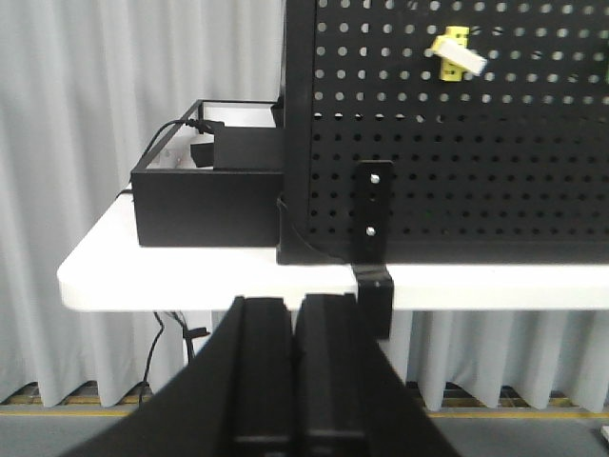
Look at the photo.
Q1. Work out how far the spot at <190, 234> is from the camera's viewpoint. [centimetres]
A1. roughly 42.6 cm

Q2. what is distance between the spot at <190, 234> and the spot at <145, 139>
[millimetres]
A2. roughly 733 mm

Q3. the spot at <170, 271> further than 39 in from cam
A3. nope

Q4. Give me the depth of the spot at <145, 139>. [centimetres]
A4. roughly 109.0 cm

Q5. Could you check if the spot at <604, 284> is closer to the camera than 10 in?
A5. nope

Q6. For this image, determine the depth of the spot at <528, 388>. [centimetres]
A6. roughly 137.8 cm

